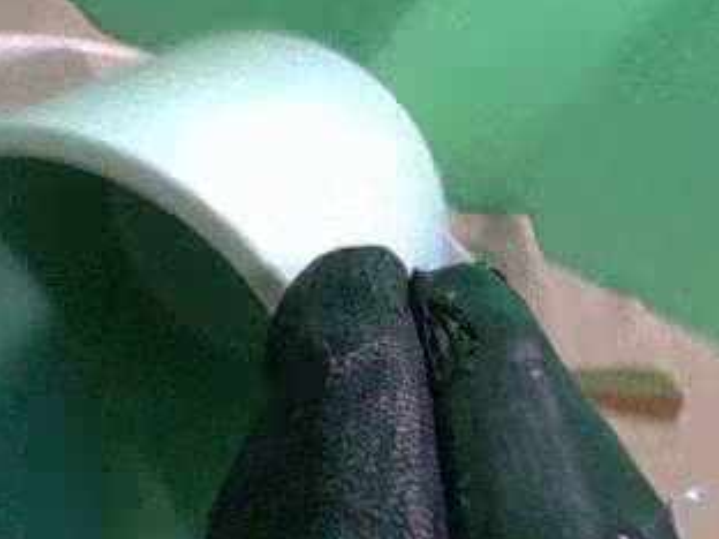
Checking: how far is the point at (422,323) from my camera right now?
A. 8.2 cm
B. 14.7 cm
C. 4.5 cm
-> A
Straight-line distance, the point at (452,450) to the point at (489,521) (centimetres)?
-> 0.7 cm
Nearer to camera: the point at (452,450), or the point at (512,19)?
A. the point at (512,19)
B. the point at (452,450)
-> B
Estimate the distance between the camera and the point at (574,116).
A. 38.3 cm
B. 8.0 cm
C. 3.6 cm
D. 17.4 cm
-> A
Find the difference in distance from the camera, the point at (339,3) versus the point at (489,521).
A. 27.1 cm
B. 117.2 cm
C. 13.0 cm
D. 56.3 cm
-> A
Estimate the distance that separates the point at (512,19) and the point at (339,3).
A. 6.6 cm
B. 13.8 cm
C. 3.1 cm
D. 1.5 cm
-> A
